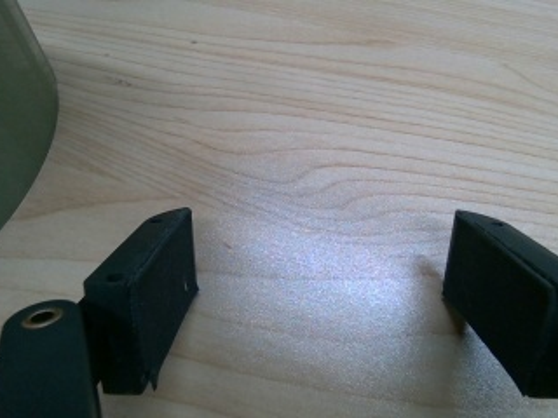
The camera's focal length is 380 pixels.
- straight-line distance the surface at (442,74) to the surface at (372,84): 2.9 centimetres
- the surface at (455,166) observed depth: 12.5 centimetres
- Euclidean the surface at (455,166)–the surface at (183,204): 9.0 centimetres
- the surface at (183,204) observed depth: 11.9 centimetres
- sensor-to-surface at (372,84) distance: 14.4 centimetres
- the surface at (295,368) camera range: 9.5 centimetres
